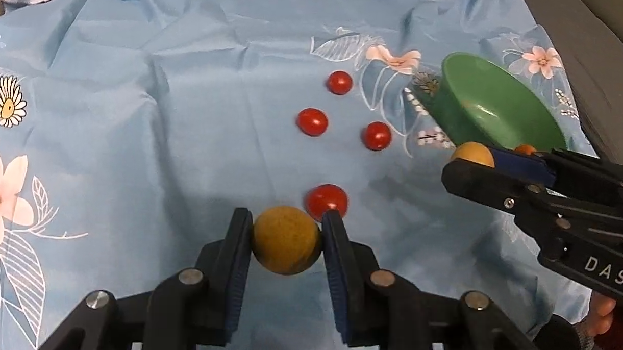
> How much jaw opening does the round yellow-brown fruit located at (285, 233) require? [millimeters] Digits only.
23
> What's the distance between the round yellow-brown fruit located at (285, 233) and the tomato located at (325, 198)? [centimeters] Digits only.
13.2
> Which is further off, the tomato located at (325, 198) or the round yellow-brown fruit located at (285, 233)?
tomato
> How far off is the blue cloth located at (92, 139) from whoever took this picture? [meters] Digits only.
0.232
